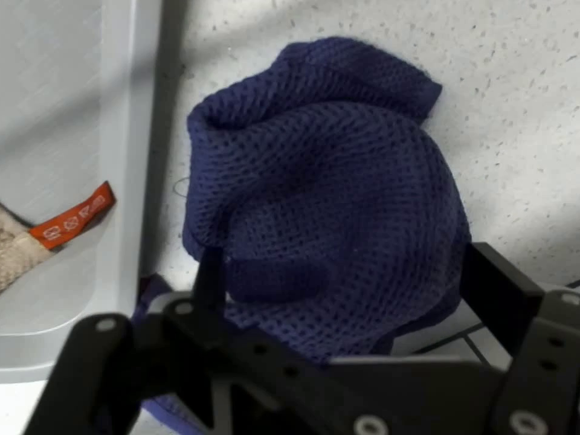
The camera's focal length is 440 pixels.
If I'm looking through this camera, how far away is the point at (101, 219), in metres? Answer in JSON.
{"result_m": 0.191}
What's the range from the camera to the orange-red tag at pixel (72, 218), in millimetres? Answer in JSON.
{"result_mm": 190}
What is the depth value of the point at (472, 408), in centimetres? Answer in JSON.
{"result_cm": 8.3}
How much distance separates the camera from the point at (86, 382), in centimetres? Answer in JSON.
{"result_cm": 8.5}
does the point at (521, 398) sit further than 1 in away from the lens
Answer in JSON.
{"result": true}
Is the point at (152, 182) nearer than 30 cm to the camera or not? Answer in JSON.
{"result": true}
